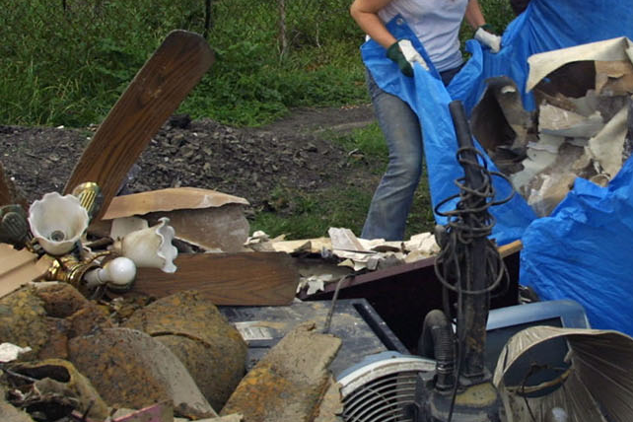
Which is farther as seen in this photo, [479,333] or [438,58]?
[438,58]

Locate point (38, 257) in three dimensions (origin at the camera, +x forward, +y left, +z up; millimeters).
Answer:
(3298, 718, -121)

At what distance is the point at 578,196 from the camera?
3.34 meters

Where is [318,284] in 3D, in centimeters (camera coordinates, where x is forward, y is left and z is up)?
(396, -1, -24)

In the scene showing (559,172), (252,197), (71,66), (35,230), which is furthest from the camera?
(71,66)

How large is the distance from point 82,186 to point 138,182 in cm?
224

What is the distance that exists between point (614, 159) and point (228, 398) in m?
1.54

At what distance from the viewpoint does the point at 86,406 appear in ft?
8.45

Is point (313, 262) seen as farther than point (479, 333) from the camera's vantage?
Yes

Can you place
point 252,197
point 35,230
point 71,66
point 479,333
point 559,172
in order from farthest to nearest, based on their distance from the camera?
point 71,66
point 252,197
point 559,172
point 35,230
point 479,333

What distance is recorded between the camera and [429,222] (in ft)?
18.3

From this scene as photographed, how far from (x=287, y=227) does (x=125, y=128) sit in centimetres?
198

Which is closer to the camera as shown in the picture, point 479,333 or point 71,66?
point 479,333

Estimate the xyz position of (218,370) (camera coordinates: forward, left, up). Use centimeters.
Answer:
(301, 23, -39)

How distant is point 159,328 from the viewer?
3.07 m

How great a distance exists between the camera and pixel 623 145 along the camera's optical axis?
3.77 m

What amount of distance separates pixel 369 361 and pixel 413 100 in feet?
5.73

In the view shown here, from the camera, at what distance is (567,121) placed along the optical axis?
4.04m

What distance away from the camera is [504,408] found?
2.68m

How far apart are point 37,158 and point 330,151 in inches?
63.0

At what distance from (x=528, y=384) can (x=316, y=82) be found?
592 cm

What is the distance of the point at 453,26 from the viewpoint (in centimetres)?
473

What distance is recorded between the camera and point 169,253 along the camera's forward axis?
3.40 meters
